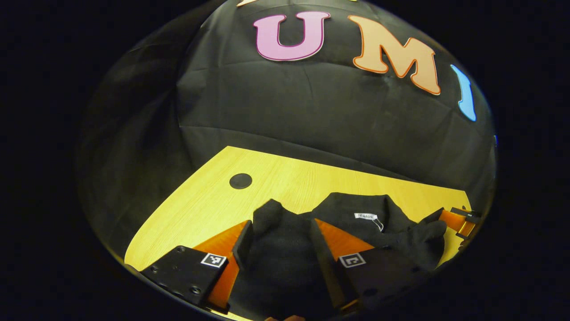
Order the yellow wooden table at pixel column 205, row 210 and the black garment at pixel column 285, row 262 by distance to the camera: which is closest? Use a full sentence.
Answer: Between the yellow wooden table at pixel column 205, row 210 and the black garment at pixel column 285, row 262, the one closer to the camera is the black garment.
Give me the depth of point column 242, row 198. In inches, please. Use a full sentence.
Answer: Point column 242, row 198 sits 9.5 inches from the camera.
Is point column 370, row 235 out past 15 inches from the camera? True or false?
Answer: false
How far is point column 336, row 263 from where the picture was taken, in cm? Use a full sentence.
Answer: Looking through the camera, point column 336, row 263 is about 6.1 centimeters away.
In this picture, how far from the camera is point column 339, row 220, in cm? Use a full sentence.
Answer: The distance from the camera to point column 339, row 220 is 19.9 centimeters.
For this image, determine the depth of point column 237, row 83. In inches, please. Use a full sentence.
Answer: The camera is separated from point column 237, row 83 by 18.1 inches.
